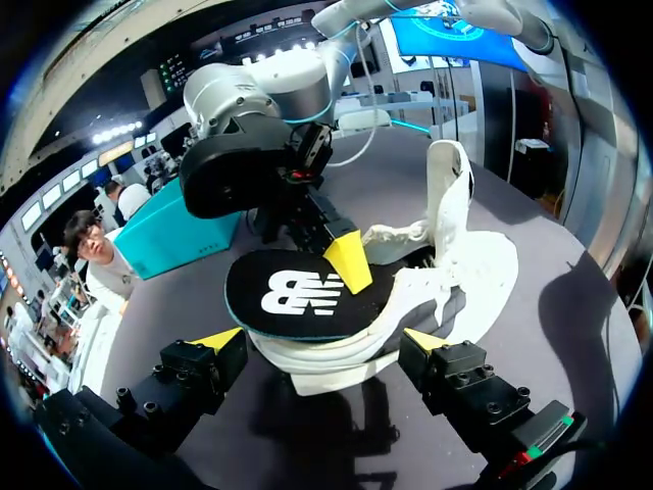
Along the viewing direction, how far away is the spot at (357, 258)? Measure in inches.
~5.7 inches
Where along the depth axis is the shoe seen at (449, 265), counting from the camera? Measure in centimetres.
~12.9 centimetres
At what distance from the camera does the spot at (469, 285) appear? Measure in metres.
~0.147 metres
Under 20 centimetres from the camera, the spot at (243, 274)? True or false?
True
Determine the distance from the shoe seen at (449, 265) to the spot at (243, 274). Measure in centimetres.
~13.5 centimetres
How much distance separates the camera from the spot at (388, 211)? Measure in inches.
~14.5 inches
